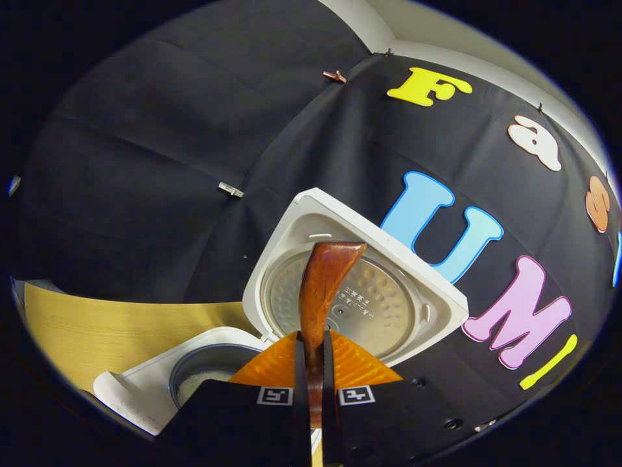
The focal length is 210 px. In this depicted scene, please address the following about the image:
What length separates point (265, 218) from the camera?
68.8 centimetres

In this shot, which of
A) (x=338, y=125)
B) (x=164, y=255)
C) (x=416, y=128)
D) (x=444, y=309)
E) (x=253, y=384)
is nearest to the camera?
(x=253, y=384)

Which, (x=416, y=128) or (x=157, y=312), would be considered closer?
(x=157, y=312)

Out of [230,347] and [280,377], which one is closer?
[280,377]

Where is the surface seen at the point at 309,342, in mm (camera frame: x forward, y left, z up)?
(113, 1, -76)

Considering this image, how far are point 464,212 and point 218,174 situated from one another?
2.864 ft

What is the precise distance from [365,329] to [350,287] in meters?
0.07

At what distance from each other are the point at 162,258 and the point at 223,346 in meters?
0.72

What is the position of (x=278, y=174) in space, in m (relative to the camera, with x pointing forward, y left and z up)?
(0.672, 0.108, 0.225)

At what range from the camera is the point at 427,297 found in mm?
177

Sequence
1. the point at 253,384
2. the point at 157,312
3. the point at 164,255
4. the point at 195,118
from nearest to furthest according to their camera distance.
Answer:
the point at 253,384 → the point at 157,312 → the point at 195,118 → the point at 164,255

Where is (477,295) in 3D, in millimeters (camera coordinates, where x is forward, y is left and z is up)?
(399, -450, -186)

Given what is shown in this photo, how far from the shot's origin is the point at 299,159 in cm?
65.2

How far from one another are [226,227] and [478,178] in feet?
2.88

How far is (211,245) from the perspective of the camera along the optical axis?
76.0 cm

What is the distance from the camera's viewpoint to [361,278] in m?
0.21

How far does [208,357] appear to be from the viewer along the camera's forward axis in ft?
0.97

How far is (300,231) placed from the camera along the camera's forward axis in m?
0.23

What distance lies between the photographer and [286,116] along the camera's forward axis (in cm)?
66.4

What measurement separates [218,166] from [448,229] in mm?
853

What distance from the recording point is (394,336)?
0.20m

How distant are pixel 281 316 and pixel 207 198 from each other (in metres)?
0.68

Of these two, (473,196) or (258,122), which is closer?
(473,196)
